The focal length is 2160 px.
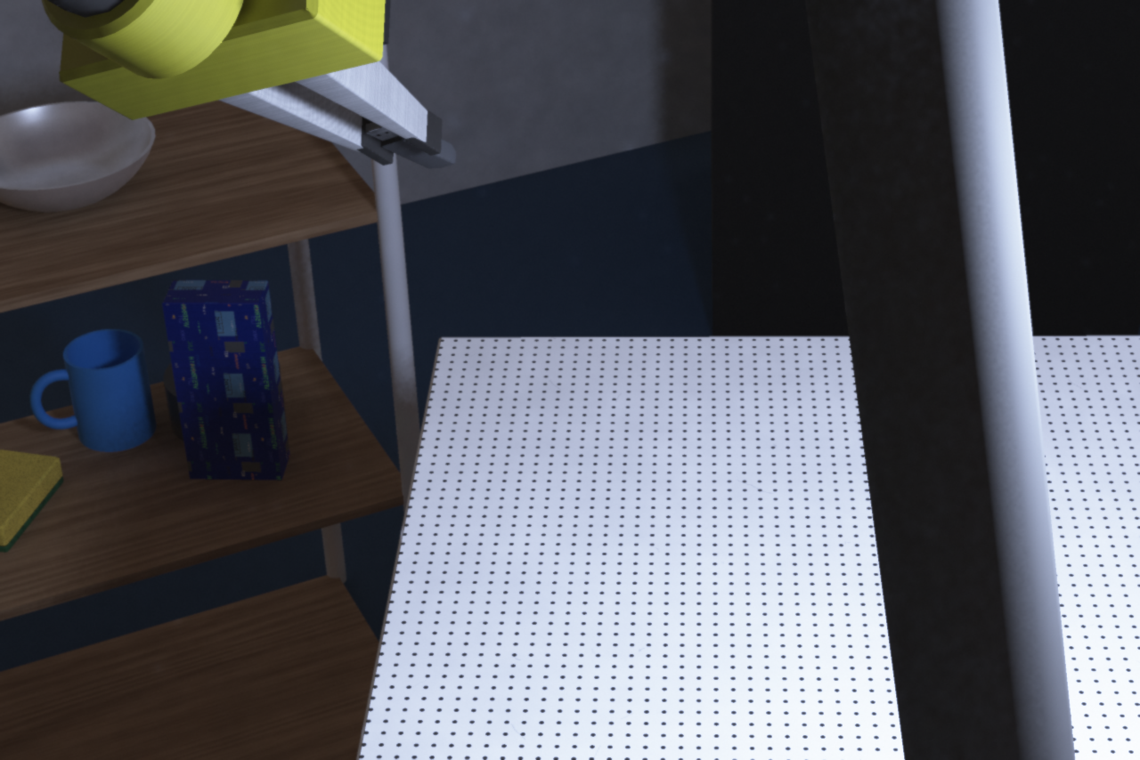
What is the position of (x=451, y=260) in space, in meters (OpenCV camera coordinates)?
(-0.154, -0.156, 2.807)

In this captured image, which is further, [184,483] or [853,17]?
[184,483]

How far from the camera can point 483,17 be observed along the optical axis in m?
2.858

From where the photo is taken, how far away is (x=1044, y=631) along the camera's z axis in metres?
0.691

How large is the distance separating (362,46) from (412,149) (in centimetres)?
14.8

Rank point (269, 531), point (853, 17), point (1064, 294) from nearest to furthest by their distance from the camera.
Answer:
point (853, 17)
point (269, 531)
point (1064, 294)

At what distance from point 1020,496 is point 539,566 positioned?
0.538 metres

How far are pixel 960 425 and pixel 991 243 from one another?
0.188 feet

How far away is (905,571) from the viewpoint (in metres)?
0.688

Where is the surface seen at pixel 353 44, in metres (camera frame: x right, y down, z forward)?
(-0.088, -0.136, 0.873)

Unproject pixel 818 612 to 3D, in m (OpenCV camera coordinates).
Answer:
(0.132, 0.123, 1.141)

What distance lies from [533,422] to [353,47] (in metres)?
0.462

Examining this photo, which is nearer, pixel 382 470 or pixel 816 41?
pixel 816 41

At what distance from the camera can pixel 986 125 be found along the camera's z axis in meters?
0.636

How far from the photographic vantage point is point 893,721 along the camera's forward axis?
1067 mm

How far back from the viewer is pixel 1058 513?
1208 mm

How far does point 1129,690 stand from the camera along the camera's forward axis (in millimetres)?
1081

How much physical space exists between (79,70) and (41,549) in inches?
38.70

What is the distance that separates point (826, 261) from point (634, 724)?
5.031ft

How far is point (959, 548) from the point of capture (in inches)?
26.52

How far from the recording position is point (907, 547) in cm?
68.3

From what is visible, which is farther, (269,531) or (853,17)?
(269,531)

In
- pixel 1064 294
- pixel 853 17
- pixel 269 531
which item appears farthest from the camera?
pixel 1064 294
